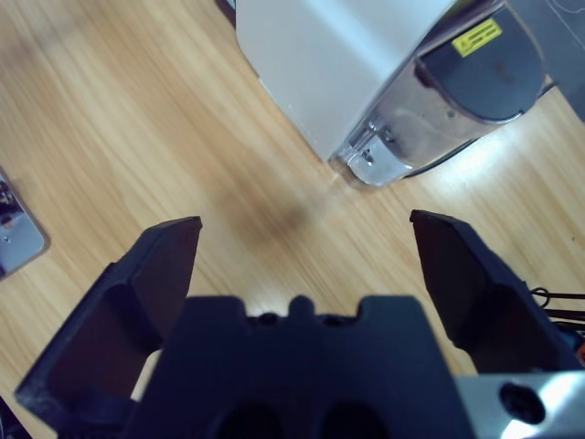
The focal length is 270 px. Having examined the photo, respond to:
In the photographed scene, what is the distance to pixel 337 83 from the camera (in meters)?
0.216

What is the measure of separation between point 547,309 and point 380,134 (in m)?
0.345

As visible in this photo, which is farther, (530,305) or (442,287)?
(442,287)

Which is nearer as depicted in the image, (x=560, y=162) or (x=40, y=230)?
(x=40, y=230)

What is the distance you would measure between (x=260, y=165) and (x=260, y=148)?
0.019 metres

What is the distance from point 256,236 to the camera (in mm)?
290

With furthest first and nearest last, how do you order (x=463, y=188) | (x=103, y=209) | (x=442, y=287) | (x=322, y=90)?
(x=463, y=188), (x=103, y=209), (x=322, y=90), (x=442, y=287)

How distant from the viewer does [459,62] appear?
0.166m

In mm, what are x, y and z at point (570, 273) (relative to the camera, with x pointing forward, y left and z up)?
(375, -384, -59)

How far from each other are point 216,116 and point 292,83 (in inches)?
3.66

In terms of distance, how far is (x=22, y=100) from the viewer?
261 millimetres

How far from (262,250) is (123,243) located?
134 millimetres

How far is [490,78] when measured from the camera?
170 mm

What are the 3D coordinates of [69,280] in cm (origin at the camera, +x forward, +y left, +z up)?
(24.8, 21.3, -4.5)

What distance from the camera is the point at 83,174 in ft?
0.864

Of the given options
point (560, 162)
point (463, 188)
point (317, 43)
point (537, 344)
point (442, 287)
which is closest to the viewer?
point (537, 344)

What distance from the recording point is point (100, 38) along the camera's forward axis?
28.6cm

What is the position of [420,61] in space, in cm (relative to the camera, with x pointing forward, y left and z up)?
(16.1, -7.1, 10.2)

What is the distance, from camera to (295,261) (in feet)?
0.968

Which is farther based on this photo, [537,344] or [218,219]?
[218,219]

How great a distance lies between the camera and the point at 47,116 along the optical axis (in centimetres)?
26.4

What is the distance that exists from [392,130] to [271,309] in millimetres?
203

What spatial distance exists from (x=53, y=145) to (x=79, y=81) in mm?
74
